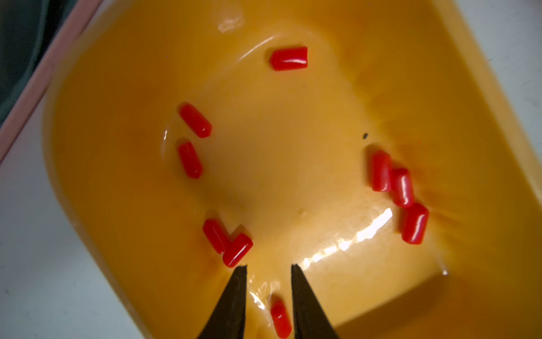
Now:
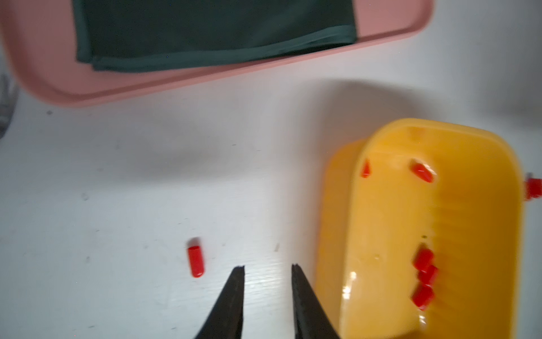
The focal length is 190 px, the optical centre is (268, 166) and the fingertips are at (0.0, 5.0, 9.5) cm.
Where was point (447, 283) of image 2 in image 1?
[430, 186]
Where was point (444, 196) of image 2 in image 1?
[349, 60]
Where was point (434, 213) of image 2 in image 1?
[358, 94]
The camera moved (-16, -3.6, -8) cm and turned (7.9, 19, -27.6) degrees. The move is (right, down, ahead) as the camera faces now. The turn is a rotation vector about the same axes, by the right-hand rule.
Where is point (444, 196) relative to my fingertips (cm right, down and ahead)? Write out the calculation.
In image 1: (349, 60)
Lens distortion: small
With the camera's turn undone = (349, 60) rotated by (-7.9, -19, 27.6) degrees = (309, 128)
Parallax in x = 309 - 444 = -135 px
Pixels from centre = 309 - 268 = 41 px
Depth = (focal length * move right - pixels from centre * move ahead) / parallax = (190 * (-16) - 41 * (-8)) / (-135) = (-3040 - (-328)) / (-135) = -2712 / (-135) = 20.1 cm
Right of the camera ~ 18.7 cm
Down from the camera ~ 3.0 cm
From the fingertips = (right, down, depth) - fingertips = (18.7, 3.0, 20.1) - (0.0, 5.0, 9.5) = (18.7, -2.0, 10.6) cm
Would closing now pinch that exact spot? no
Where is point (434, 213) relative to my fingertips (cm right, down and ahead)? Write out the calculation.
In image 1: (358, 94)
Lens distortion: small
With the camera's turn undone = (358, 94) rotated by (-7.9, -19, 27.6) degrees = (303, 157)
Parallax in x = 303 - 434 = -131 px
Pixels from centre = 303 - 268 = 35 px
Depth = (focal length * move right - pixels from centre * move ahead) / parallax = (190 * (-16) - 35 * (-8)) / (-131) = (-3040 - (-280)) / (-131) = -2760 / (-131) = 21.1 cm
Right of the camera ~ 18.4 cm
Down from the camera ~ 5.0 cm
From the fingertips = (right, down, depth) - fingertips = (18.4, 5.0, 21.1) - (0.0, 5.0, 9.5) = (18.4, 0.0, 11.6) cm
Would closing now pinch that exact spot? no
